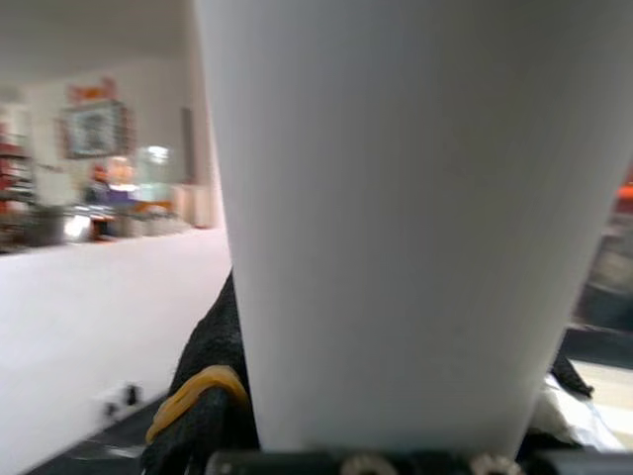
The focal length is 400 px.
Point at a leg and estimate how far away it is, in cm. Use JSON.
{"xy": [385, 218], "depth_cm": 4.6}
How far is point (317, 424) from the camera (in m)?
0.063
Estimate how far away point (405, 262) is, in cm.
4.8
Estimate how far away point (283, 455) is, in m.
0.056
